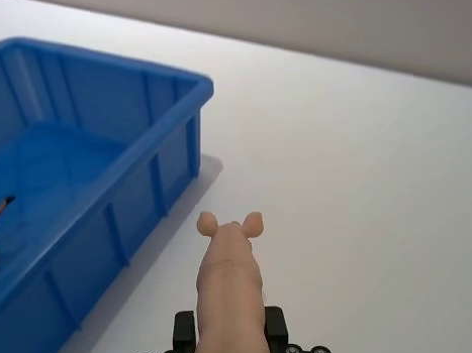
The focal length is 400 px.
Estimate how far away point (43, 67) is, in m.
0.313
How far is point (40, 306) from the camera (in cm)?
17.5
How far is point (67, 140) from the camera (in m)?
0.334
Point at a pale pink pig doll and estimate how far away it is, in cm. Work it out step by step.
Location: (229, 282)
Endpoints: (196, 309), (264, 309)
Apparent size = 264 − 196 = 68 px
Real size ≈ 2.7 cm
Depth = focal length × real size / apparent size = 400 × 2.7 / 68 = 15.9 cm
